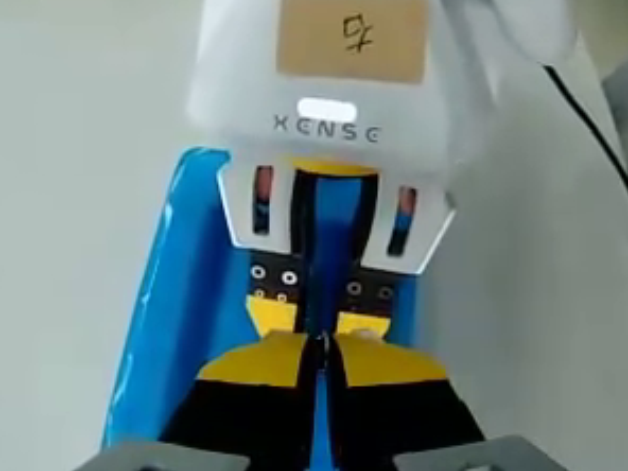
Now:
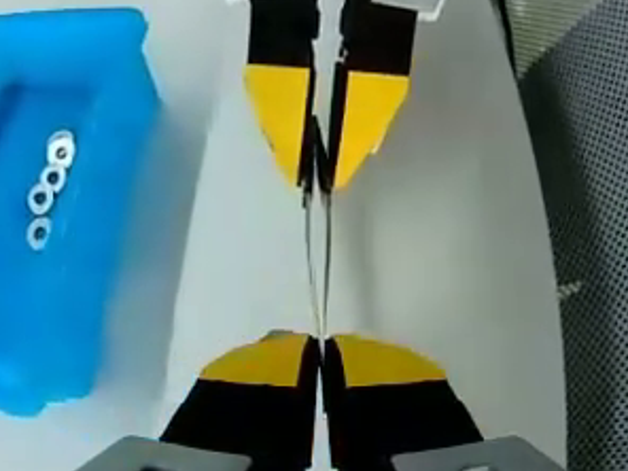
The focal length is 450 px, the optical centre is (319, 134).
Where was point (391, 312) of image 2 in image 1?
[566, 401]
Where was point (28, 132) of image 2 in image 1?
hidden
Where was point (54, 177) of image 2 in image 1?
hidden
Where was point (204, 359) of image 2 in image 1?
hidden
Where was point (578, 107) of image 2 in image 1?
out of view
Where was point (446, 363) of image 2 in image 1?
[595, 431]
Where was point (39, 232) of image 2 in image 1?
hidden
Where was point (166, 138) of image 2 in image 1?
hidden
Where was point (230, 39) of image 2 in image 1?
hidden
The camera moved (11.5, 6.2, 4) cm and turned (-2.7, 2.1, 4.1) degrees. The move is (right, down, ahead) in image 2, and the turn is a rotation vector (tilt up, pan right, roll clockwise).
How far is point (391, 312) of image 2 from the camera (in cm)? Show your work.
Match in image 1: (566, 401)
Lens distortion: too large to triangulate
Depth ~ 16.5 cm
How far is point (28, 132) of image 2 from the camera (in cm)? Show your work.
Match in image 1: hidden, so can't triangulate
Depth ~ 20.2 cm
